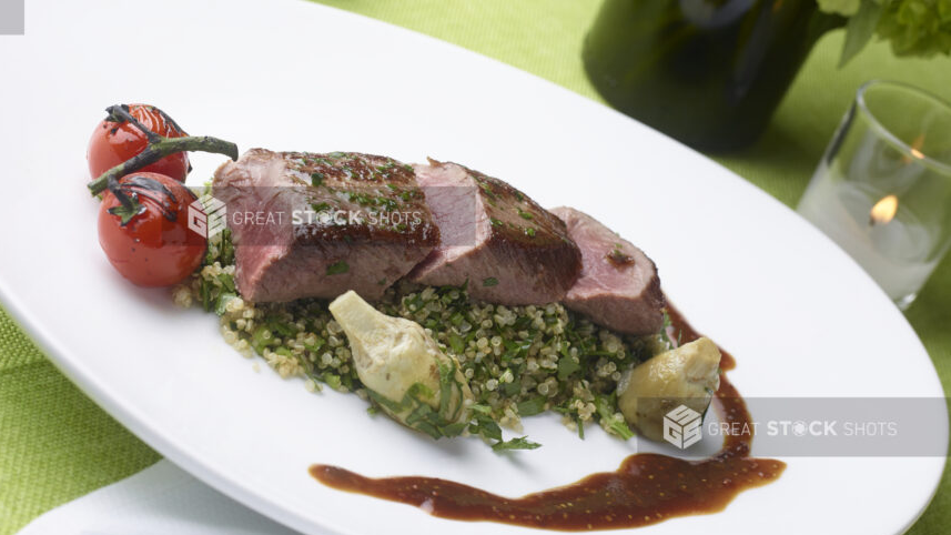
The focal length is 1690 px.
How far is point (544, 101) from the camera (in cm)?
59.0
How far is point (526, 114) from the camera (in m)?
0.58
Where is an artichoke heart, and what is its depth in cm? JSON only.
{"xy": [404, 367], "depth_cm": 42.4}
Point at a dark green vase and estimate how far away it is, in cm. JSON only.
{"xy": [699, 21], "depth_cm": 60.8}
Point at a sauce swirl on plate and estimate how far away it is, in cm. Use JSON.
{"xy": [596, 491], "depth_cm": 44.4}
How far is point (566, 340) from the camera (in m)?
0.47
